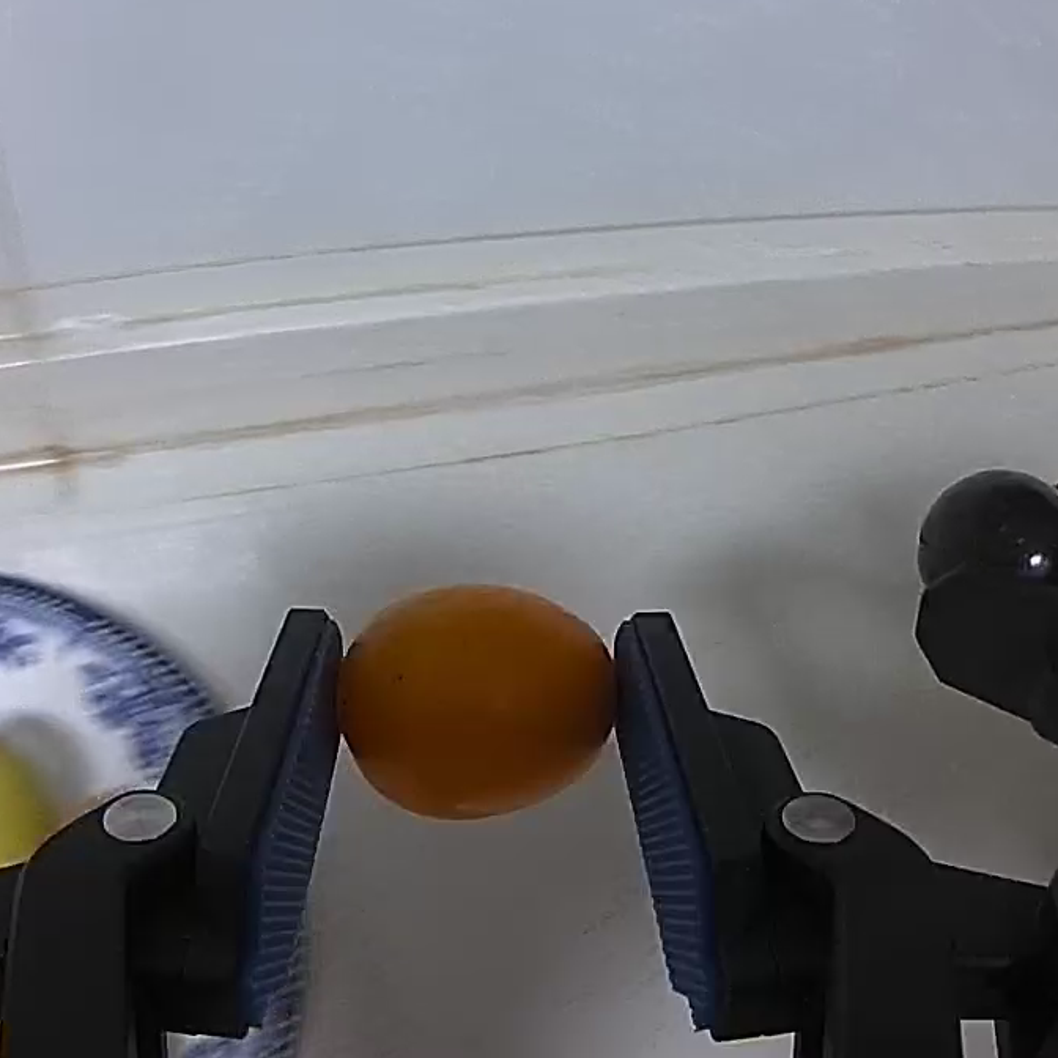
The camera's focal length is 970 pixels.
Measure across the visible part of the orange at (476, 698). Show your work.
Real span ≈ 2.9 cm
Endpoints: (462, 585), (491, 814)
Apparent span = √((491 - 462)² + (814 - 585)²) = 231 px
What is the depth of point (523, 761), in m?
0.11
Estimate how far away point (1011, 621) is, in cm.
11.8
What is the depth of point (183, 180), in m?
0.29
